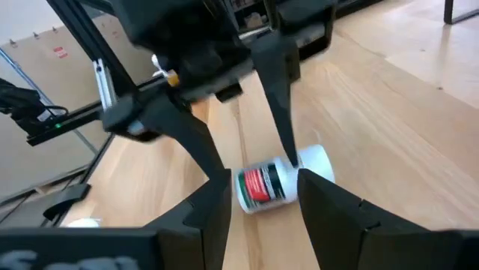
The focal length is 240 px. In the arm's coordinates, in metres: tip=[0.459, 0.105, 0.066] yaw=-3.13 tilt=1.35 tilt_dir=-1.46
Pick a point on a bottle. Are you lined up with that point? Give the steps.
Bottle: at (270, 182)
Spot straight below the gripper: (303, 258)
Error right in the picture ≈ -0.008 m
Error up in the picture ≈ 0.042 m
Picture right, in the arm's axes = (cos(yaw), sin(yaw)) = (cos(-3.13), sin(-3.13)) = (-1.000, -0.012)
Picture up, in the arm's axes = (-sin(yaw), cos(yaw)) = (0.012, -1.000)
Move = error right · picture right + error up · picture up = -0.008 · (-1.000, -0.012) + 0.042 · (0.012, -1.000) = (0.009, -0.042) m
Target = tip + move = (0.459, 0.105) + (0.009, -0.042) = (0.468, 0.063) m
Length of the move = √(0.009² + (-0.042)²) = 0.043 m
Lined up (within 0.02 m)? 0.043 ≥ 0.02, so no
